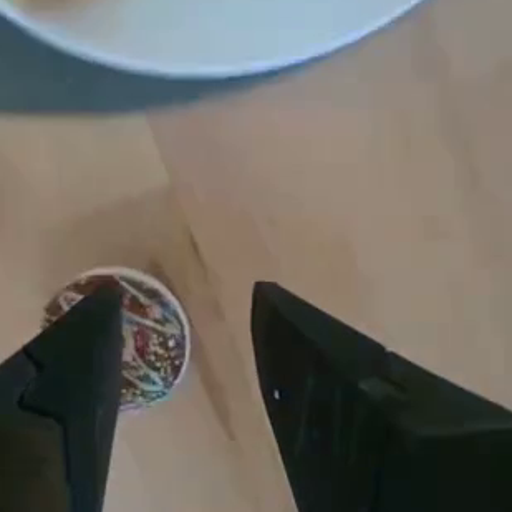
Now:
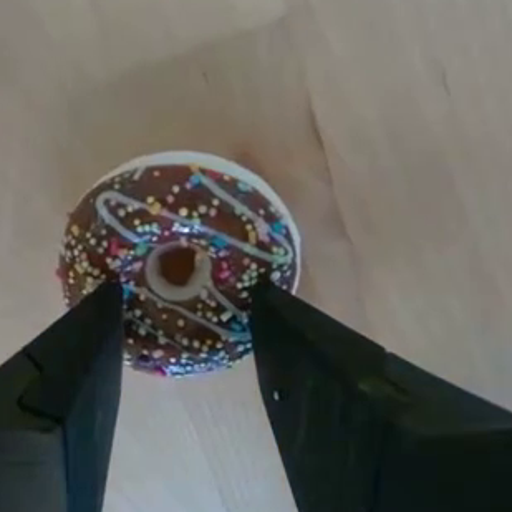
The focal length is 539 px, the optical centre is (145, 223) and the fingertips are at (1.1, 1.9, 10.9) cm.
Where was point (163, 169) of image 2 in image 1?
[97, 277]
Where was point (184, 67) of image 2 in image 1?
[109, 215]
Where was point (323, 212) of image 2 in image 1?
[208, 304]
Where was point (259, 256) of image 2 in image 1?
[156, 328]
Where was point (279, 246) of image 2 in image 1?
[169, 322]
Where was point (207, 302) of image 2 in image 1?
[130, 363]
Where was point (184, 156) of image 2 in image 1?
[111, 269]
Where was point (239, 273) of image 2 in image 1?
[147, 342]
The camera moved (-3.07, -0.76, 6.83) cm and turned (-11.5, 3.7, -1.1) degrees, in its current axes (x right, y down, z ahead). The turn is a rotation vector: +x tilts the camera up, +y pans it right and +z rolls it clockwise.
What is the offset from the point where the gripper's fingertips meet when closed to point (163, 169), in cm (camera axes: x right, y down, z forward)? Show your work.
Same point in image 1: (97, 277)
Lens distortion: small
Without the rotation = (97, 277) rotated by (11.5, -3.7, 1.1) degrees = (62, 167)
Disparity in x = 62 − 163 = -101 px
Pixels from centre = 62 − 145 = -83 px
Depth = (focal length × move right − pixels from centre × move ahead) ÷ disparity = (539 × (-3.07) − (-83) × 6.83) ÷ (-101) = (-1654.73 − (-566.89)) ÷ (-101) = -1087.84 ÷ (-101) = 10.8 cm
Right of the camera = (x − centre x) × depth ÷ focal length = (163 − 145) × 10.8 ÷ 539 = 0.4 cm
Down from the camera = (y − centre y) × depth ÷ focal length = (169 − 223) × 10.8 ÷ 539 = -1.1 cm
From the fingertips = (right, down, depth) − fingertips = (0.4, -1.1, 10.8) − (1.1, 1.9, 10.9) = (-0.7, -3.0, -0.1) cm
Between the fingers? no
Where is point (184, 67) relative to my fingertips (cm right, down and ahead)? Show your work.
Same point in image 1: (109, 215)
Lens distortion: small
Without the rotation = (109, 215) rotated by (11.5, -3.7, 1.1) degrees = (74, 103)
Disparity in x = 74 − 184 = -110 px
Pixels from centre = 74 − 145 = -71 px
Depth = (focal length × move right − pixels from centre × move ahead) ÷ disparity = (539 × (-3.07) − (-71) × 6.83) ÷ (-110) = (-1654.73 − (-484.93)) ÷ (-110) = -1169.8 ÷ (-110) = 10.6 cm
Right of the camera = (x − centre x) × depth ÷ focal length = (184 − 145) × 10.6 ÷ 539 = 0.8 cm
Down from the camera = (y − centre y) × depth ÷ focal length = (67 − 223) × 10.6 ÷ 539 = -3.1 cm
From the fingertips = (right, down, depth) − fingertips = (0.8, -3.1, 10.6) − (1.1, 1.9, 10.9) = (-0.3, -5.0, -0.3) cm
Between the fingers? no
